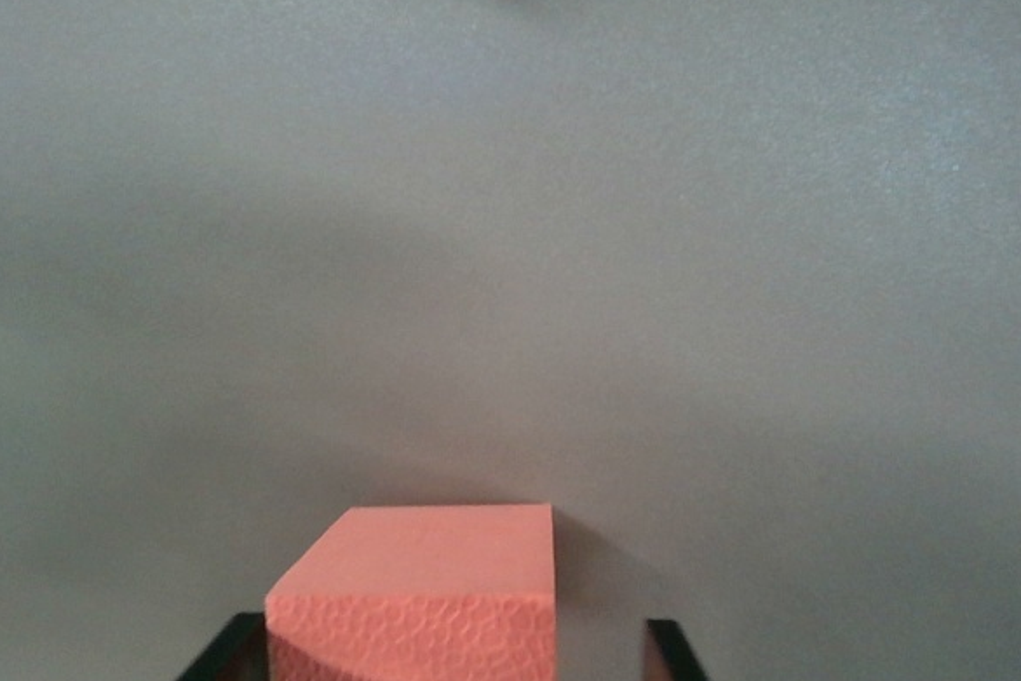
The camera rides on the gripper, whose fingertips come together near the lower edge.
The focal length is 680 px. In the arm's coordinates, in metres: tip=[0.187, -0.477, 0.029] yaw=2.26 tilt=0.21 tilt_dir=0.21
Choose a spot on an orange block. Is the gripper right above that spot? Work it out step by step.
Orange block: at (417, 655)
Going straight down, the gripper lands at: (457, 656)
Offset right in the image ≈ -0.002 m
Offset up in the image ≈ 0.023 m
Image right, in the arm's axes = (cos(yaw), sin(yaw)) = (cos(2.26), sin(2.26)) = (-0.636, 0.772)
Image up, in the arm's axes = (-sin(yaw), cos(yaw)) = (-0.772, -0.636)
Move = offset right × image right + offset up × image up = -0.002 × (-0.636, 0.772) + 0.023 × (-0.772, -0.636) = (-0.016, -0.016) m
New position = tip + move = (0.187, -0.477) + (-0.016, -0.016) = (0.171, -0.493) m
Distance to move = √((-0.016)² + (-0.016)²) = 0.023 m
Lined up (within 0.02 m)? 0.023 ≥ 0.02, so no
